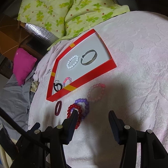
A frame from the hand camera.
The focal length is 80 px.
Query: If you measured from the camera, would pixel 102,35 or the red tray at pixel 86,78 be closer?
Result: Pretty sure it's the red tray at pixel 86,78.
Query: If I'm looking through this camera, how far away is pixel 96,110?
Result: Roughly 6.3 in.
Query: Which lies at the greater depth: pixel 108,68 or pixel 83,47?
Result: Looks like pixel 83,47.
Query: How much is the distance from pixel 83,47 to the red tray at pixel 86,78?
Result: 7.3 in or so.
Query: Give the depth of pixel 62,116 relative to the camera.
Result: Maybe 9.0 in.
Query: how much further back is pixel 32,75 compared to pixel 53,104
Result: Roughly 15.9 in.
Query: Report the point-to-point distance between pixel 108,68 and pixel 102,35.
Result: Approximately 8.3 in.
